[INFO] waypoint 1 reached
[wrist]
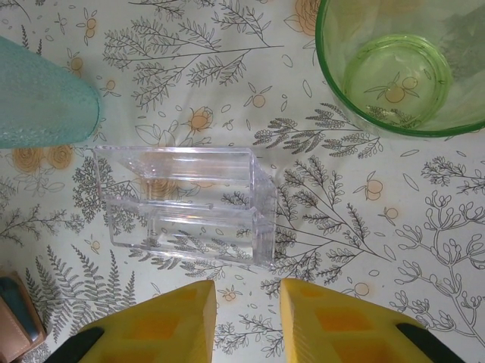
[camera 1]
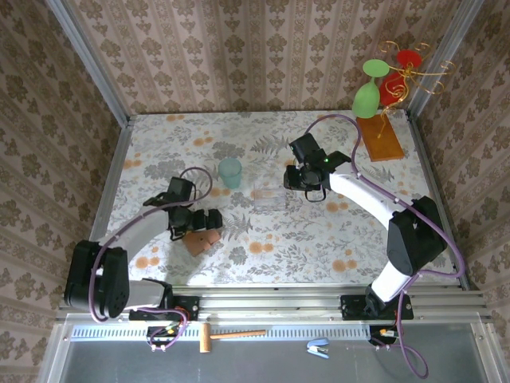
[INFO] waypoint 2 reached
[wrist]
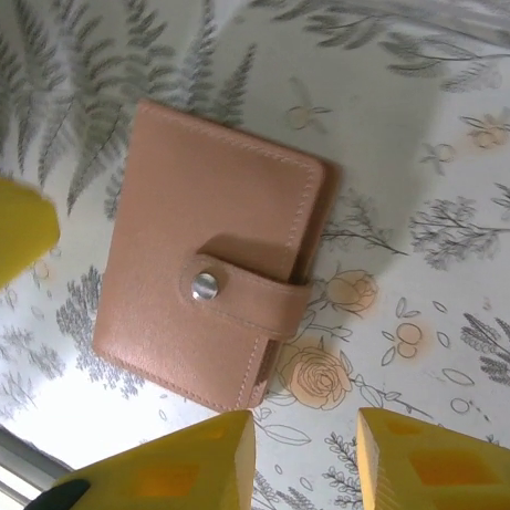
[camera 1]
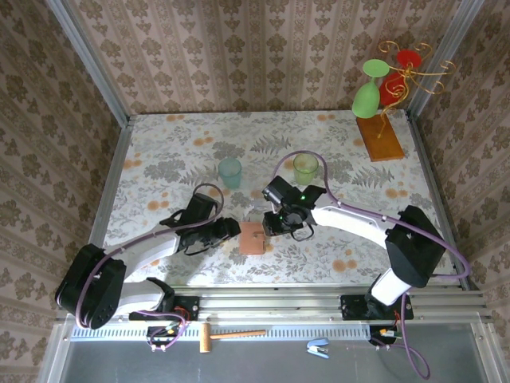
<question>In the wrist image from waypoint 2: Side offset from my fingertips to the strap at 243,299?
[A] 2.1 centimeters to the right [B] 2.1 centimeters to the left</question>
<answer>B</answer>
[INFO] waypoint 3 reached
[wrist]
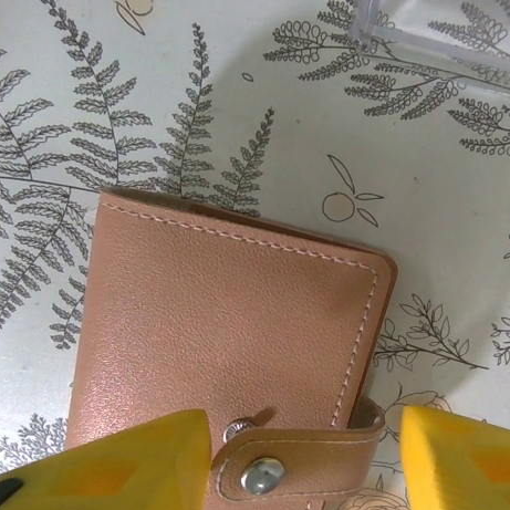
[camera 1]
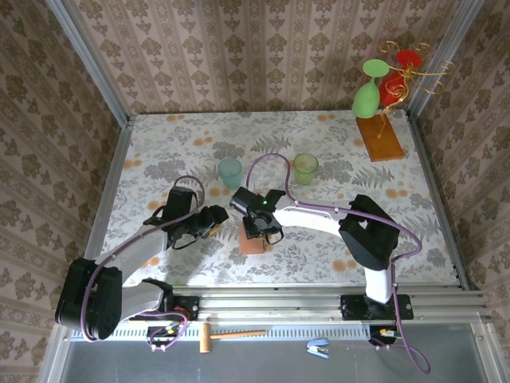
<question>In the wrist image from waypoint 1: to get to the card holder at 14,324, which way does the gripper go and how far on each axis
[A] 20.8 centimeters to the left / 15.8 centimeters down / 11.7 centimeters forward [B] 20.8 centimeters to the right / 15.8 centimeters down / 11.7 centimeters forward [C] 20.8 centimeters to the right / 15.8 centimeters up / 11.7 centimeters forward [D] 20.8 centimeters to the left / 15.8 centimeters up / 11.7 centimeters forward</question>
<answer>A</answer>
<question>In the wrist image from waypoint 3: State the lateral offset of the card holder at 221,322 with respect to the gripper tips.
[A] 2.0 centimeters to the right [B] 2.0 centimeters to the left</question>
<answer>B</answer>
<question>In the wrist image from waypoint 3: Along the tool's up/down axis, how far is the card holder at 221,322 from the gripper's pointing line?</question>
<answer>1.5 centimeters up.</answer>
